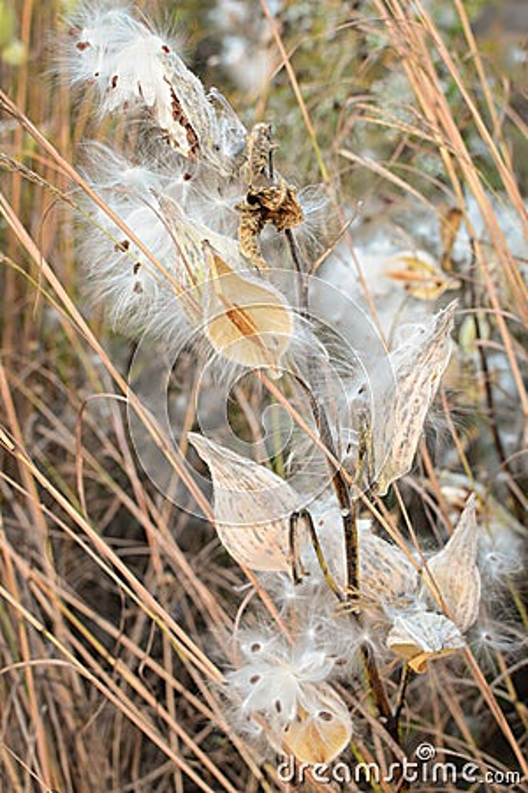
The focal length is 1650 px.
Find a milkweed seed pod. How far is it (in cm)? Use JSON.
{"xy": [409, 399], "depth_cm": 76.7}
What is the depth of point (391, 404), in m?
0.77
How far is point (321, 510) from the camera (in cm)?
82.6
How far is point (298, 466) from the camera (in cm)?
78.9
